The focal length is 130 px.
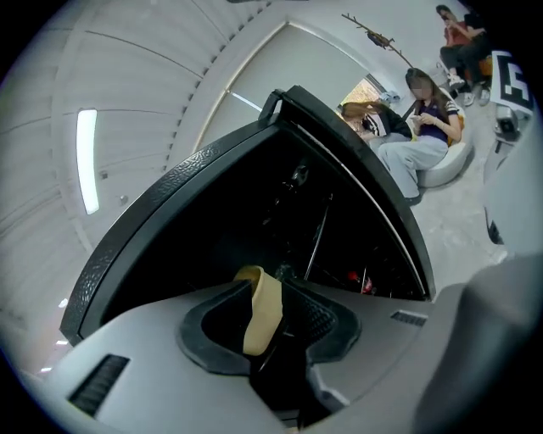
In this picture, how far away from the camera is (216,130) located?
6.180 feet

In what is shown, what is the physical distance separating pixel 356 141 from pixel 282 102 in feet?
0.437

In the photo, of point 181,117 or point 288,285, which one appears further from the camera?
point 181,117

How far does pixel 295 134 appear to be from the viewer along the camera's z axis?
0.600ft

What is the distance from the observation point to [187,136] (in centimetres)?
181.4

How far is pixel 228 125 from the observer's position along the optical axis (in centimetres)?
184.2

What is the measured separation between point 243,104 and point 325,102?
1299mm

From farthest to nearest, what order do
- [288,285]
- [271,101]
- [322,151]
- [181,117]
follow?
[181,117], [322,151], [271,101], [288,285]

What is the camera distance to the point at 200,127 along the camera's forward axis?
174.5 cm

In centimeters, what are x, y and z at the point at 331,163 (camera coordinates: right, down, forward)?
(10.4, -9.1, 19.6)

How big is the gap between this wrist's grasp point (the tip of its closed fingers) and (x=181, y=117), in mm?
2740

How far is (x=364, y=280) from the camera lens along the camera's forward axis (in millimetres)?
327

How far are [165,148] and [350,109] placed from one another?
281.3 cm

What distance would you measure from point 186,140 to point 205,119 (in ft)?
1.720

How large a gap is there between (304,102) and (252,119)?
7.124 feet

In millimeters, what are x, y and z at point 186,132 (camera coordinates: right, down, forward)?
(-1472, -1483, 1773)

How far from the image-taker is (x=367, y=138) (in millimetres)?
1012

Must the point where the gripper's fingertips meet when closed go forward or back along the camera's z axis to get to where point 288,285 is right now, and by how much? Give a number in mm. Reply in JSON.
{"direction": "back", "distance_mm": 24}

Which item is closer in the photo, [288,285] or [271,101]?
[288,285]

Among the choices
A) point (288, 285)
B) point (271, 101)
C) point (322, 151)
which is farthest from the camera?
point (322, 151)

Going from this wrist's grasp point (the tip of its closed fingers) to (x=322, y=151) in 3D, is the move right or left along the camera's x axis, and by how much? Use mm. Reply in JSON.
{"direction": "right", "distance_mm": 81}

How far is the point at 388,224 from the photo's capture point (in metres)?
0.225

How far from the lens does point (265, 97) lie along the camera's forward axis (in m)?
1.583

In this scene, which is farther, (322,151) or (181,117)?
(181,117)

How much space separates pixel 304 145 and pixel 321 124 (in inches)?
1.71

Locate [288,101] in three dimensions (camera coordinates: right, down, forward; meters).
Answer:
(0.027, -0.171, 0.150)

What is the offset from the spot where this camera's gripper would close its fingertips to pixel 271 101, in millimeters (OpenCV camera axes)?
(-6, -230, 46)
